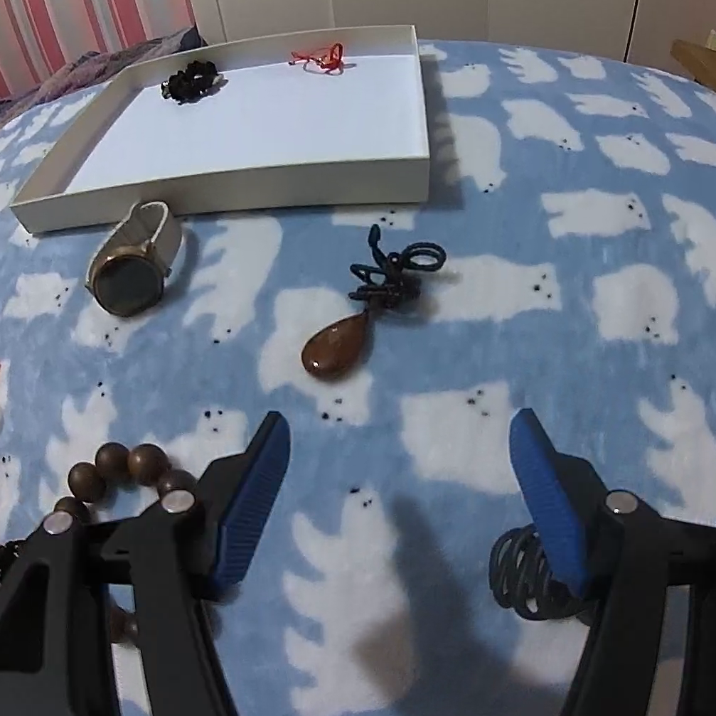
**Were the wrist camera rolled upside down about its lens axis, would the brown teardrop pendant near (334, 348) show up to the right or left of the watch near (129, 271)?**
left

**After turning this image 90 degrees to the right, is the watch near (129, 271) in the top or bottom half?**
top

